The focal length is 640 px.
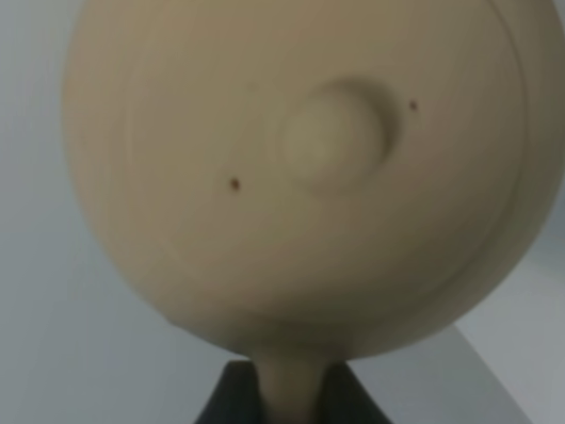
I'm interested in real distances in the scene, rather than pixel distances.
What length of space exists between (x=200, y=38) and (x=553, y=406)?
0.716 ft

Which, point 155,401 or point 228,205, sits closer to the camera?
point 228,205

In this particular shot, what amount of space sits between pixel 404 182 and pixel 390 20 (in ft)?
0.081

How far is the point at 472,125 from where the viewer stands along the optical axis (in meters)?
0.103

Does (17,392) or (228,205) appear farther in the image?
(17,392)

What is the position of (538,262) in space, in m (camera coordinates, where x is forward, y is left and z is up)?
(0.208, -0.082, -0.016)

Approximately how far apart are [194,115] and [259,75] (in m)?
0.012

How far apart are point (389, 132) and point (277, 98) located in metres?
0.018

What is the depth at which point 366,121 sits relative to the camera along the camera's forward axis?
9.9 cm

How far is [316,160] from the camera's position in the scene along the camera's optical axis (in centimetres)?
10.0

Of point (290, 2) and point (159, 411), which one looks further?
point (159, 411)

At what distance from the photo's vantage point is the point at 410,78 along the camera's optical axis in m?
0.100

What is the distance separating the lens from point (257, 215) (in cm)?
10.3

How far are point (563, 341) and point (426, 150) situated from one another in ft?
0.497

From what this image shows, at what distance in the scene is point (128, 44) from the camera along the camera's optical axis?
4.00 inches

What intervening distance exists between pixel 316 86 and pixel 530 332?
0.172 meters

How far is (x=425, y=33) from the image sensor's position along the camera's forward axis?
0.099 m

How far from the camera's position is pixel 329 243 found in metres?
0.104

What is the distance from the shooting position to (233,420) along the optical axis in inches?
3.74

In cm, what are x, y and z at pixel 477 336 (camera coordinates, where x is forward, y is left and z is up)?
(26.4, -7.9, -5.1)

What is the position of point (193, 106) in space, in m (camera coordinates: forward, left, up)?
(0.100, 0.014, 0.016)
